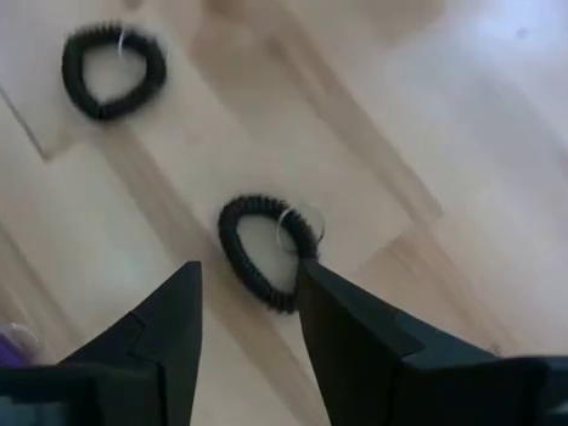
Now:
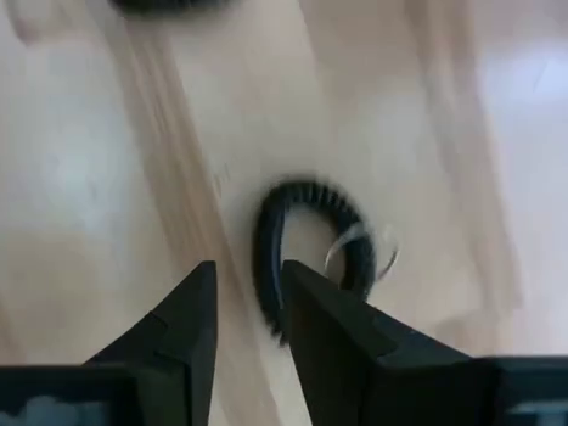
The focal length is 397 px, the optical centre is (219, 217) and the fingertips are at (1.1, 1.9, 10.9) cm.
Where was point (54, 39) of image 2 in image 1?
[62, 153]
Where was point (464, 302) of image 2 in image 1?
[396, 224]
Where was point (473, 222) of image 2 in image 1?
[376, 170]
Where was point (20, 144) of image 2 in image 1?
[59, 220]
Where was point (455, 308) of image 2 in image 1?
[393, 232]
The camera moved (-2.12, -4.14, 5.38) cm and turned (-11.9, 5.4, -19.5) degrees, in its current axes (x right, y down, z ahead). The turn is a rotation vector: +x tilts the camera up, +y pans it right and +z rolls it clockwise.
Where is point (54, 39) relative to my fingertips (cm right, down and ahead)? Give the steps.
Same point in image 1: (62, 153)
Lens distortion: small
With the camera's turn undone = (62, 153) rotated by (11.9, -5.4, 19.5) degrees = (53, -2)
Parallax in y = -2 − 39 = -41 px
Pixels from centre = -2 − 217 = -219 px
Depth = (focal length × move down − pixels from centre × move ahead) ÷ parallax = (397 × (-4.14) − (-219) × 5.38) ÷ (-41) = (-1643.58 − (-1178.22)) ÷ (-41) = -465.36 ÷ (-41) = 11.4 cm
Right of the camera = (x − centre x) × depth ÷ focal length = (54 − 219) × 11.4 ÷ 397 = -4.7 cm
Down from the camera = (y − centre y) × depth ÷ focal length = (39 − 217) × 11.4 ÷ 397 = -5.1 cm
From the fingertips = (right, down, depth) − fingertips = (-4.7, -5.1, 11.4) − (1.1, 1.9, 10.9) = (-5.8, -7.0, 0.5) cm
Between the fingers? no
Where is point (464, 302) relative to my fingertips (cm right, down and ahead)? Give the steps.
Same point in image 1: (396, 224)
Lens distortion: small
With the camera's turn undone = (396, 224) rotated by (11.9, -5.4, 19.5) degrees = (356, 195)
Parallax in x = 356 − 464 = -108 px
Pixels from centre = 356 − 219 = 137 px
Depth = (focal length × move right − pixels from centre × move ahead) ÷ parallax = (397 × (-2.12) − 137 × 5.38) ÷ (-108) = (-841.64 − 737.06) ÷ (-108) = -1578.7 ÷ (-108) = 14.6 cm
Right of the camera = (x − centre x) × depth ÷ focal length = (464 − 219) × 14.6 ÷ 397 = 9.0 cm
Down from the camera = (y − centre y) × depth ÷ focal length = (302 − 217) × 14.6 ÷ 397 = 3.1 cm
From the fingertips = (right, down, depth) − fingertips = (9.0, 3.1, 14.6) − (1.1, 1.9, 10.9) = (7.9, 1.2, 3.7) cm
Between the fingers? no
